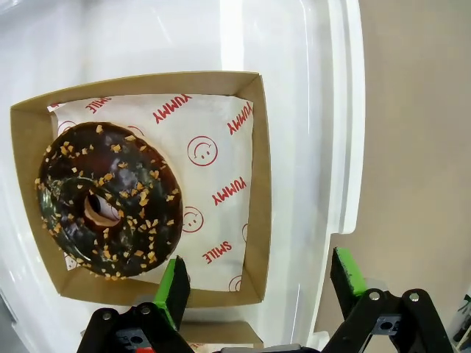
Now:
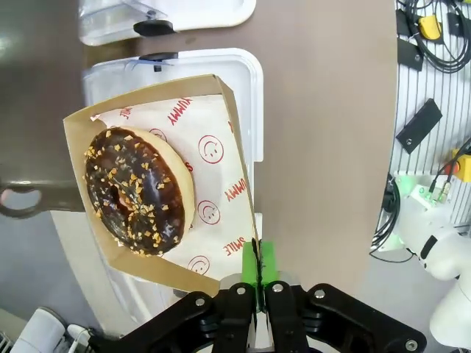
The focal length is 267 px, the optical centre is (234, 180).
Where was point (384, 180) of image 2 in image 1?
out of view
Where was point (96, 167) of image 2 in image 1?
moved
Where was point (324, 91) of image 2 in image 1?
[446, 69]
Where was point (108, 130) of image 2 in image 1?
moved
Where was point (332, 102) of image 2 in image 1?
[456, 92]
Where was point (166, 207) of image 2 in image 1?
moved
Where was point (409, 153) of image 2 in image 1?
out of view
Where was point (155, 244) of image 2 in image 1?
moved
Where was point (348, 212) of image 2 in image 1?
[448, 283]
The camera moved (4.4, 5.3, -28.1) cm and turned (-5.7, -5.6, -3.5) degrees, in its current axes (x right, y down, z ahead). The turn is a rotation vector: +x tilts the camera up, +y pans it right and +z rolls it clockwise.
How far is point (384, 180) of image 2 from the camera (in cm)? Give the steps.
Match in image 1: out of view, so can't triangulate
Depth ≈ 46.5 cm
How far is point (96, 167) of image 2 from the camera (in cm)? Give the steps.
Match in image 1: it moved, so can't triangulate
Depth ≈ 15.2 cm
